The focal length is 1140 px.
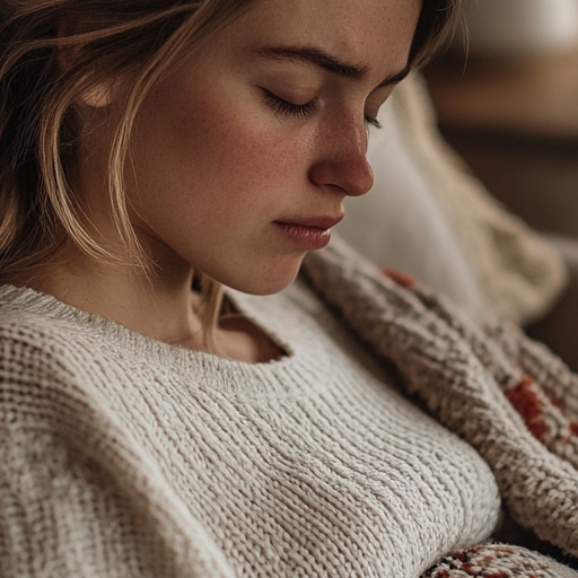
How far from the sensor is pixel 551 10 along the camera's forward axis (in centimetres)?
180

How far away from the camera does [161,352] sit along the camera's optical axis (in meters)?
0.74

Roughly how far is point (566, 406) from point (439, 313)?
5.4 inches

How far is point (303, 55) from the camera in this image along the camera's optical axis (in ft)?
2.28

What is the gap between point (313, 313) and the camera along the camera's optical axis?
3.25ft

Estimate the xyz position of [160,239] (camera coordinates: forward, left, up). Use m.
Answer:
(0.79, 0.09, 0.03)

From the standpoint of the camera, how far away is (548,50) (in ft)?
5.92

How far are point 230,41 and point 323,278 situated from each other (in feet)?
1.16

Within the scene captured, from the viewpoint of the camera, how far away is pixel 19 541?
23.1 inches

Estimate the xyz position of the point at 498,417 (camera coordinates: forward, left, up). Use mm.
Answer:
(863, -159, -97)

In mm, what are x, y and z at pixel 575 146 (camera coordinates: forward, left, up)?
(1548, -387, 193)

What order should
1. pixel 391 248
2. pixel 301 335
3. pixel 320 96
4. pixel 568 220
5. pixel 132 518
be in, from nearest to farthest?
pixel 132 518 < pixel 320 96 < pixel 301 335 < pixel 391 248 < pixel 568 220

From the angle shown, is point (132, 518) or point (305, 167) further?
point (305, 167)

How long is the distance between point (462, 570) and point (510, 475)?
0.13m

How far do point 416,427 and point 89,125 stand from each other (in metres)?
0.32

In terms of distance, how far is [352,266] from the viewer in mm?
1015

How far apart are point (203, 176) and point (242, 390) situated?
0.15 m

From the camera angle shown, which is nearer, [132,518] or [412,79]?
[132,518]

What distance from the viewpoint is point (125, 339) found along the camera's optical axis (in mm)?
723

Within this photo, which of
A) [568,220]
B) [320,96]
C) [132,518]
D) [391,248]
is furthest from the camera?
[568,220]

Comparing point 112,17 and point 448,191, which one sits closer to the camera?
point 112,17

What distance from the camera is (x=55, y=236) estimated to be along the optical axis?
76 cm

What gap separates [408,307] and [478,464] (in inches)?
7.4
